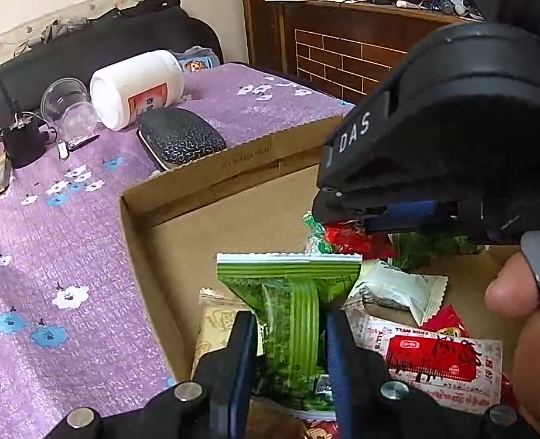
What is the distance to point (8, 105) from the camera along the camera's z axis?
3.412 feet

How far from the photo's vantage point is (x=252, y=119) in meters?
0.39

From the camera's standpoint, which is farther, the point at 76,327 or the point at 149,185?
the point at 149,185

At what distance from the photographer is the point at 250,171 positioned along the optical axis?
0.29 meters

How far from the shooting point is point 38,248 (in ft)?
0.84

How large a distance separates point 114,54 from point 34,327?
134.9 centimetres

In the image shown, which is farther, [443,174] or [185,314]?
[185,314]

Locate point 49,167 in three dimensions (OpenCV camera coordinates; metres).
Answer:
(-0.277, -0.065, 0.387)

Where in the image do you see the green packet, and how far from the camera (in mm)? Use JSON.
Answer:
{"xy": [291, 296], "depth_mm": 109}

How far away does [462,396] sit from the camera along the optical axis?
0.11m

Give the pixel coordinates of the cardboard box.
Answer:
(153,255)

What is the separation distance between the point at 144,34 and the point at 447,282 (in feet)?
4.80

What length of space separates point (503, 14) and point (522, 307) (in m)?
0.08

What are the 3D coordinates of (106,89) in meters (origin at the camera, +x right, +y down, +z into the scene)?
(-0.206, -0.161, 0.396)

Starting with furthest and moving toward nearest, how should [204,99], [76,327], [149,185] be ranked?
[204,99]
[149,185]
[76,327]

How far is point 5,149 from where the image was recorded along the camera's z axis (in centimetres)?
39.8

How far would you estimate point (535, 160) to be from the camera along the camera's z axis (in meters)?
0.06

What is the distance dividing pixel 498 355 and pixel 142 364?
0.566 feet

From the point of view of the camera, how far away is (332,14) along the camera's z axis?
0.99 metres
